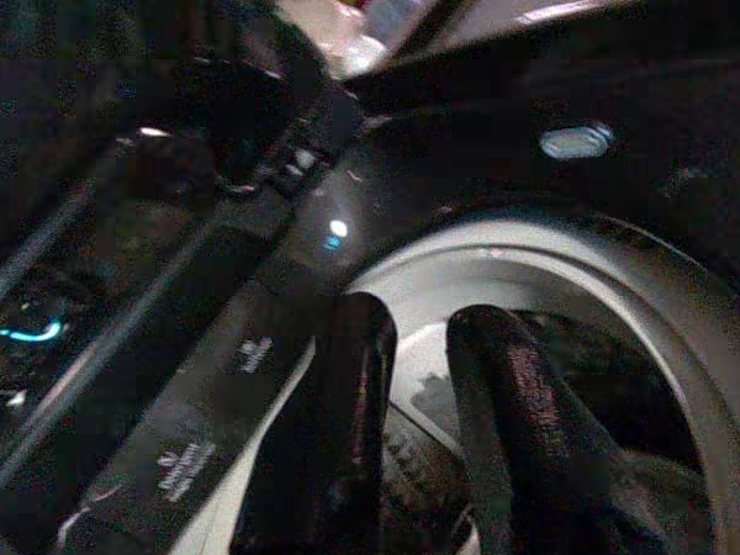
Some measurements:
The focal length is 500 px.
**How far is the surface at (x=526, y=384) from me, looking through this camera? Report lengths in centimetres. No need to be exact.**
7 cm

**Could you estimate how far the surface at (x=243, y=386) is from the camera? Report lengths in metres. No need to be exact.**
0.46 m

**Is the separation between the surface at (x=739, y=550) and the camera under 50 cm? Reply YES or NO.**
YES

